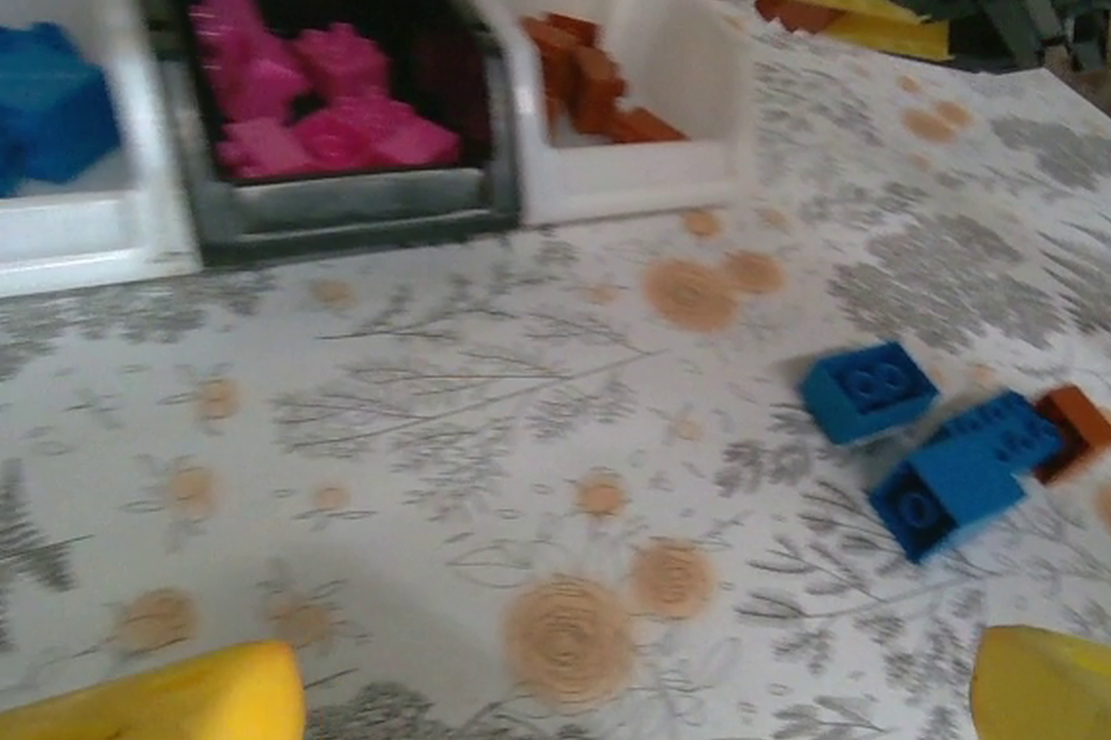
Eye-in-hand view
Split the photo with one vertical cut so the orange-brown brick near (1090,434) and the small blue plastic brick near (861,394) land in different parts: is the small blue plastic brick near (861,394) in the left or right part? Left.
Someone faces the lens and wants the small blue plastic brick near (861,394). Starting from the orange-brown brick near (1090,434), which way should they reach, their left or right? Right.
